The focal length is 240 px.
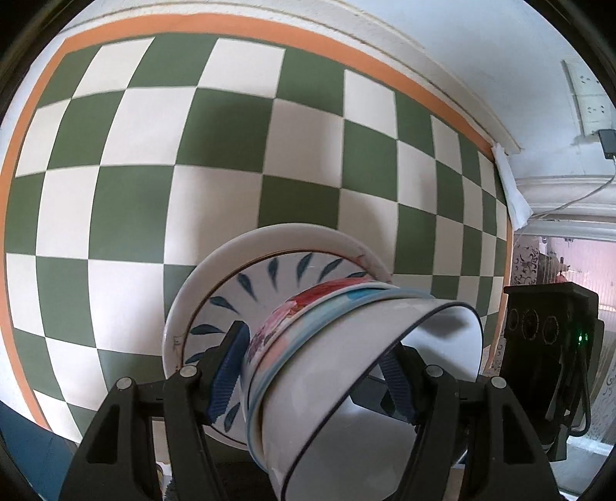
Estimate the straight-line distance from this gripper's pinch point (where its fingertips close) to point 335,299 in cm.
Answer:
3.7

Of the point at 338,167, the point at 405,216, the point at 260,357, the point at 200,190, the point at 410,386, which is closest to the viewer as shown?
the point at 410,386

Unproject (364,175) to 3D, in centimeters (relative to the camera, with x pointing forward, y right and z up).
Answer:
(22.1, 5.5, 8.6)

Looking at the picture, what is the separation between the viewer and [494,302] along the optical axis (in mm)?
372

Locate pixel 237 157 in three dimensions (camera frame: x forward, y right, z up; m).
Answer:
(0.173, -0.058, 0.085)

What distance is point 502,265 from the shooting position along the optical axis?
0.378 meters

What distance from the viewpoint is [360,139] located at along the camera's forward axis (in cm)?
21.7

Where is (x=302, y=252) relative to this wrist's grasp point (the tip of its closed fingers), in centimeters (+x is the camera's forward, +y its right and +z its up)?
(2.8, -0.5, 4.1)

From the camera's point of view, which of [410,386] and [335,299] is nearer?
[410,386]

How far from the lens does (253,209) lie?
0.598 feet

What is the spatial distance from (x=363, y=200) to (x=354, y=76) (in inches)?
6.15

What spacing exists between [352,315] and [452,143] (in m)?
0.350

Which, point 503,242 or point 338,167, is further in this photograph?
point 503,242

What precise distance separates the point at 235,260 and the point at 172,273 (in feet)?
0.205

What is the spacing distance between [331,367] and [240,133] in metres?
0.186

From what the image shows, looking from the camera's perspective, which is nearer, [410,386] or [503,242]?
[410,386]

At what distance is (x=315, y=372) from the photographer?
0.233ft

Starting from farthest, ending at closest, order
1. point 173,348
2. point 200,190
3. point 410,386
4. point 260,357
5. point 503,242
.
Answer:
point 503,242 → point 200,190 → point 173,348 → point 260,357 → point 410,386

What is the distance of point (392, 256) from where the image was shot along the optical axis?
24.2 cm

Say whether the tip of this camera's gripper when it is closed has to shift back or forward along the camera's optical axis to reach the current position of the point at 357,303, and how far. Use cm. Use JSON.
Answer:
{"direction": "back", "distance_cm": 3.8}

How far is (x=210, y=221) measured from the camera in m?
0.170

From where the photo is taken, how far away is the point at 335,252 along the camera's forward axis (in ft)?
0.550

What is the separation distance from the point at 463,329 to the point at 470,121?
434 millimetres

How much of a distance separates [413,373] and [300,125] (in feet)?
0.685

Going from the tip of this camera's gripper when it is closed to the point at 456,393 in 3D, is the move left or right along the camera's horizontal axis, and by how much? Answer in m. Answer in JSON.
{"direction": "right", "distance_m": 0.049}

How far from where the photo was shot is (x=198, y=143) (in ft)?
0.521

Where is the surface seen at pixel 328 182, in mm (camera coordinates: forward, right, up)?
(206, 18, 72)
